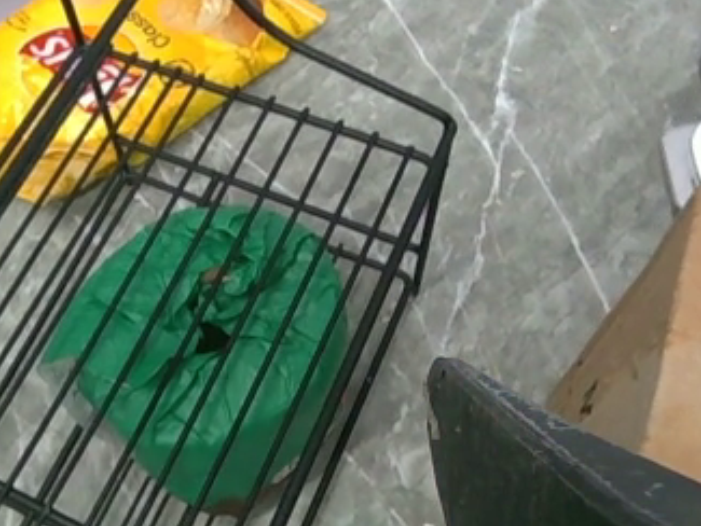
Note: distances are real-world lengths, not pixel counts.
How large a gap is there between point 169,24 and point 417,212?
11.91 inches

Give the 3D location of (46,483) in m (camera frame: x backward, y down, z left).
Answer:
(-0.438, 0.120, 0.164)

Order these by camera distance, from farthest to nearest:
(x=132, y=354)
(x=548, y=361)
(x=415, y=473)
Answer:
(x=548, y=361)
(x=415, y=473)
(x=132, y=354)

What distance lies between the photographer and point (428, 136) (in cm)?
56.8

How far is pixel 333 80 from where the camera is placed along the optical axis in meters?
0.585

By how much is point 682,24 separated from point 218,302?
1.379ft

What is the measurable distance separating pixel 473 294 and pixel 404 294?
0.145 ft

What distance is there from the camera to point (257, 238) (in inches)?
14.60

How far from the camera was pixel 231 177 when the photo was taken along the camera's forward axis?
1.531 ft

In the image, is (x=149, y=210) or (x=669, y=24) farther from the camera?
(x=669, y=24)

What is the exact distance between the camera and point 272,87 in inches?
22.90

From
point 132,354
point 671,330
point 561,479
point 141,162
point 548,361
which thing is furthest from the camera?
point 141,162

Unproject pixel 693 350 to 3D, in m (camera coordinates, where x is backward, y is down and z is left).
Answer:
(-0.280, 0.027, -0.105)

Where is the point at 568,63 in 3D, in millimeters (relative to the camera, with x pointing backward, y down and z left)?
(-600, -135, -145)

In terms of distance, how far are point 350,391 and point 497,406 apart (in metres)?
0.369

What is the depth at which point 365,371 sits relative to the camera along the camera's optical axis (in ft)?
1.609

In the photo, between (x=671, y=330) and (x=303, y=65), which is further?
(x=303, y=65)

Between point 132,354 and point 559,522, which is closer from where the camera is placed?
point 559,522

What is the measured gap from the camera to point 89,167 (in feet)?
1.618

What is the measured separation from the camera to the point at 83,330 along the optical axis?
0.354 meters

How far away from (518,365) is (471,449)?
1.248ft

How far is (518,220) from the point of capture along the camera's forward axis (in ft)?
1.776

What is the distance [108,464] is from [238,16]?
0.313m
